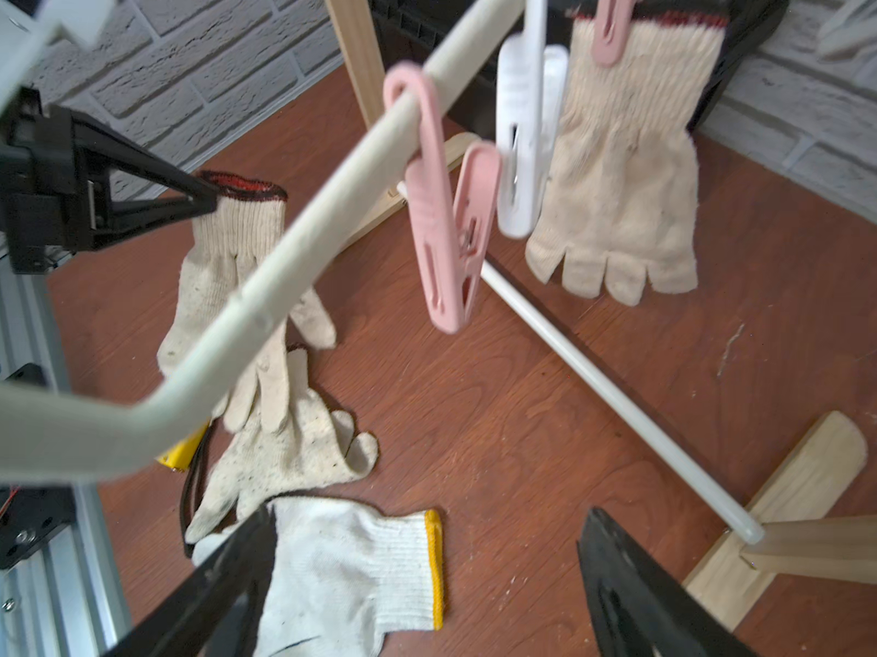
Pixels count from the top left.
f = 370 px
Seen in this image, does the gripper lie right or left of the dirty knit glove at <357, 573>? Right
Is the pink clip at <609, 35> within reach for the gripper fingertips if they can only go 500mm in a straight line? Yes
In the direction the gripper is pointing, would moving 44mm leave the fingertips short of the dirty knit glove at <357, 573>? Yes
